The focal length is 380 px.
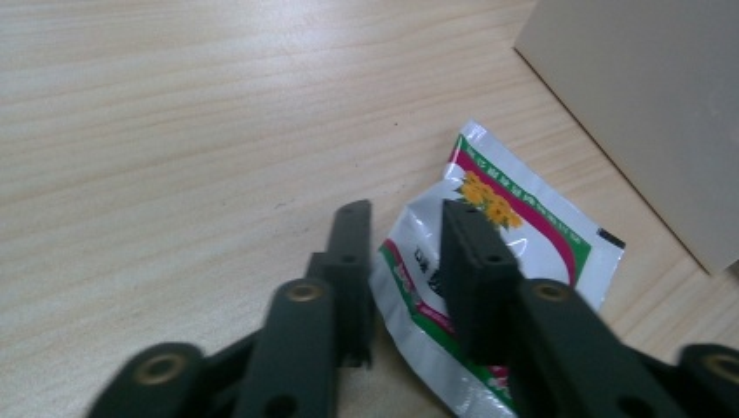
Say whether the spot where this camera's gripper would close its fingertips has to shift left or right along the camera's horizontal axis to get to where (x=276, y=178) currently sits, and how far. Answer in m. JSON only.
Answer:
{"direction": "left", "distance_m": 0.039}

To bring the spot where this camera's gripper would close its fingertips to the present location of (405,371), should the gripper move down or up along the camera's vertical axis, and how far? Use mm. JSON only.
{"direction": "down", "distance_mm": 30}

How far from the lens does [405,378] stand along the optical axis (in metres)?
0.090

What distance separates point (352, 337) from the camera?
0.246ft

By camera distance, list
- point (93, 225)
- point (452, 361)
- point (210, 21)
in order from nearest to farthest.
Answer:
point (452, 361)
point (93, 225)
point (210, 21)

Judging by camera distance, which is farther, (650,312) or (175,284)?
(650,312)

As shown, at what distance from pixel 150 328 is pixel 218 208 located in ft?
0.120

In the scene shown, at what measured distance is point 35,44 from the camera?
4.99 inches

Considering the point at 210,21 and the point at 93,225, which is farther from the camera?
the point at 210,21

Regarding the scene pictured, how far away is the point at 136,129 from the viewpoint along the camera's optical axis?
0.119m

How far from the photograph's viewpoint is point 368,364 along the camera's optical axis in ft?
0.311

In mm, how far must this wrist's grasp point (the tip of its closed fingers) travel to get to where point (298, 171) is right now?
40

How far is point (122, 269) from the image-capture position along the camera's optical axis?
9.9 centimetres

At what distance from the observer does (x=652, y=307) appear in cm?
12.5

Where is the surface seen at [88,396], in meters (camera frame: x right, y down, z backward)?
(-0.064, 0.042, -0.085)

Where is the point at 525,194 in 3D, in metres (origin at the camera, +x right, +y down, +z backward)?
(0.046, -0.005, -0.113)

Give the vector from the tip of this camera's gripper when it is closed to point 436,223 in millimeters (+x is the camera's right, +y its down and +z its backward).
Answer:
(8, -4, 15)

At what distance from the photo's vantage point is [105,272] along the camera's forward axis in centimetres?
9.8

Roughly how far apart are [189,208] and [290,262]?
34 mm

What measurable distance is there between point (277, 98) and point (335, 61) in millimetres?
31

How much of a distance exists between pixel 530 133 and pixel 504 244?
95 millimetres

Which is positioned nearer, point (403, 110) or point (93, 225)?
point (93, 225)

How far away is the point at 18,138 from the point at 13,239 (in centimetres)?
3.3

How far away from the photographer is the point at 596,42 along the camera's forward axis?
0.473 feet

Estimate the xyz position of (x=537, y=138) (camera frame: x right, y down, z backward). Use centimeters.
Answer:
(6.8, -2.9, -15.3)

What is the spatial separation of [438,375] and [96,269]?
0.295 ft

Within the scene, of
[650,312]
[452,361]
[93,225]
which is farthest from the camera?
[650,312]
